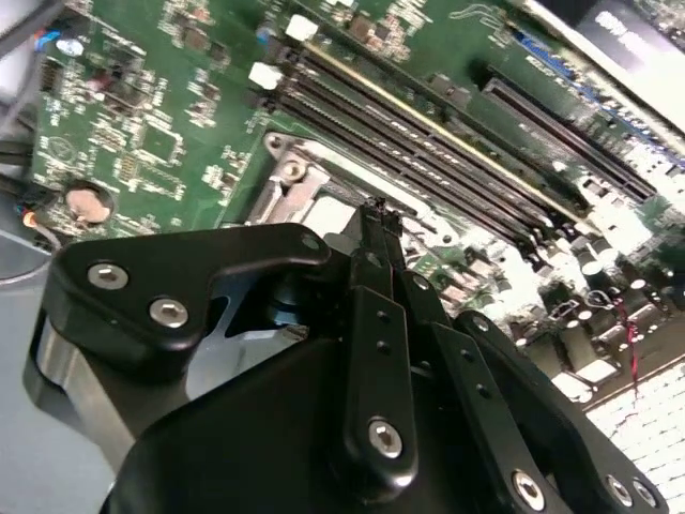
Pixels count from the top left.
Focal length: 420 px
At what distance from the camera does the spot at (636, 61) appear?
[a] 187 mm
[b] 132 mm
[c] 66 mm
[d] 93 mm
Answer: [d] 93 mm
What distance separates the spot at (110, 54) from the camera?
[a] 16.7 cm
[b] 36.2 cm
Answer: [a] 16.7 cm
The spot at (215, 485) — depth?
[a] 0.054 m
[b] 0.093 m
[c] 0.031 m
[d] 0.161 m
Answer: [a] 0.054 m
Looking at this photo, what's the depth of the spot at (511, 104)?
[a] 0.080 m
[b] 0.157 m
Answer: [b] 0.157 m
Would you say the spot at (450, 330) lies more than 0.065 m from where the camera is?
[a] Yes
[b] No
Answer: [a] Yes
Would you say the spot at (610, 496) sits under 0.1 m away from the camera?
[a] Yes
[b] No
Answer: [a] Yes
